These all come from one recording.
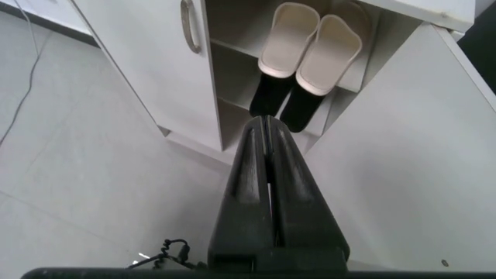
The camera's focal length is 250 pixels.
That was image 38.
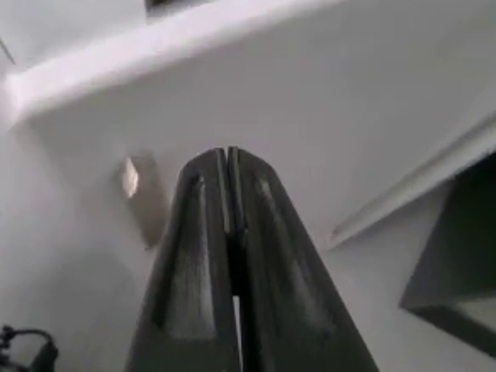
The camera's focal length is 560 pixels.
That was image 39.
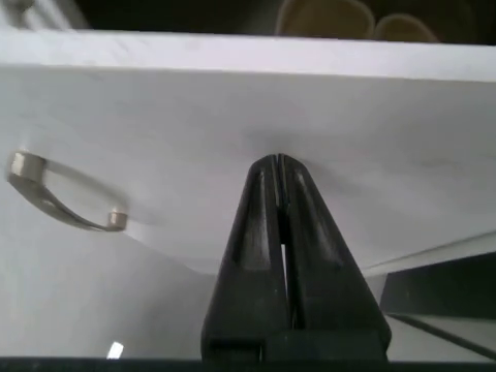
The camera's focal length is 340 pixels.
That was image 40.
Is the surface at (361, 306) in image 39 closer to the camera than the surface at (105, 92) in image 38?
yes
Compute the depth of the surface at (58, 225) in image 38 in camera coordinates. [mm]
950
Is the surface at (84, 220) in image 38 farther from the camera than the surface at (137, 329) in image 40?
yes
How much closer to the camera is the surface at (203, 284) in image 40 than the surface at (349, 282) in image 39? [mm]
133
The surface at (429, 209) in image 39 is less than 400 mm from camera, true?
no
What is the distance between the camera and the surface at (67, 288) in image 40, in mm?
855
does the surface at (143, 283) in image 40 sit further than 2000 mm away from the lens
no
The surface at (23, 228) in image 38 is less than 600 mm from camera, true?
no
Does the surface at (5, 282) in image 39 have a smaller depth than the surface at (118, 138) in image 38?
yes
